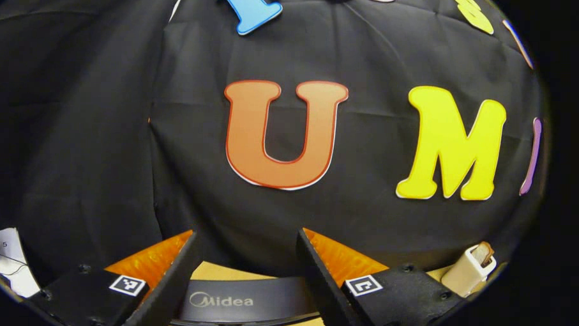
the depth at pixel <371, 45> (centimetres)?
~38.6 cm
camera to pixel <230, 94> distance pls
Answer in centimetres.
~50.0 cm
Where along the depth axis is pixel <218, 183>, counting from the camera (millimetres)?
~513 mm
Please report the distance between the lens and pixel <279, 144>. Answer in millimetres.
~482 mm
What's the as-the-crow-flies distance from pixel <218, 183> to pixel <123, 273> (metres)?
~0.463 m
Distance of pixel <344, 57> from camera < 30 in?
yes
